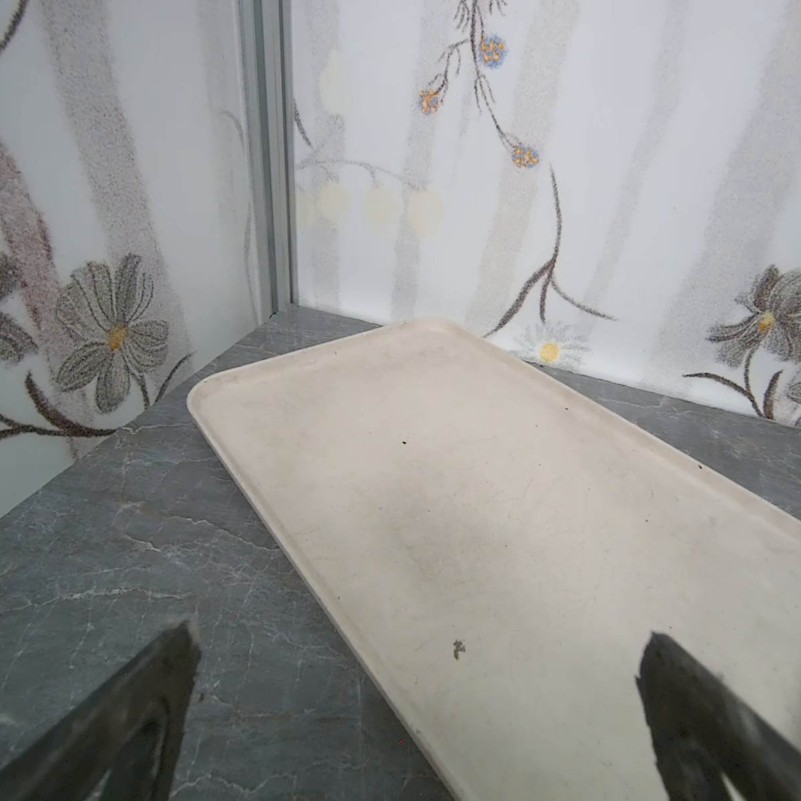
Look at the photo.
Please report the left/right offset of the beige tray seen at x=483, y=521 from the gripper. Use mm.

45 to the right

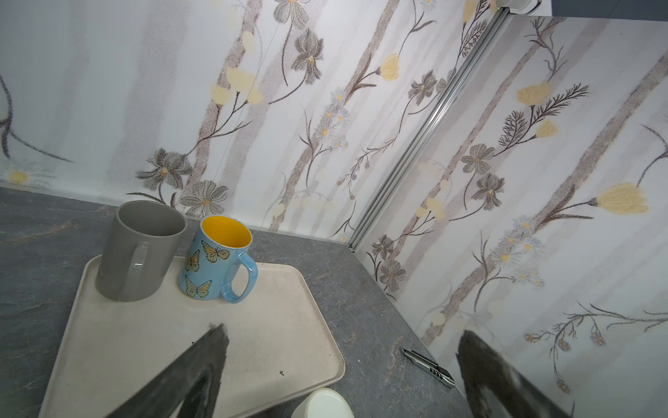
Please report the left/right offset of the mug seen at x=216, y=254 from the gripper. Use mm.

190 to the left

